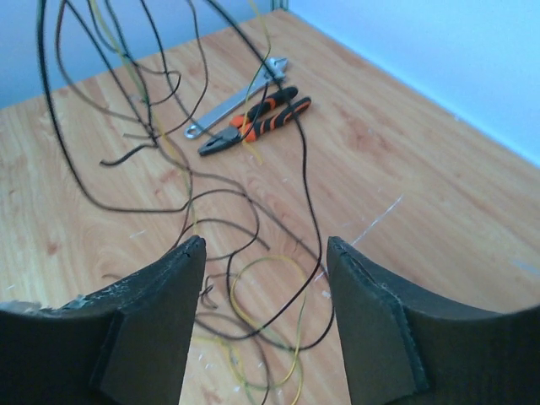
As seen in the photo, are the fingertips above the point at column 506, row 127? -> No.
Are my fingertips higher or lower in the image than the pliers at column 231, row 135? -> Lower.
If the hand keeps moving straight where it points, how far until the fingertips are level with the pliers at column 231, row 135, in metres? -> 0.304 m.
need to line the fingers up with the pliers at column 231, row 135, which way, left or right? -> Left.
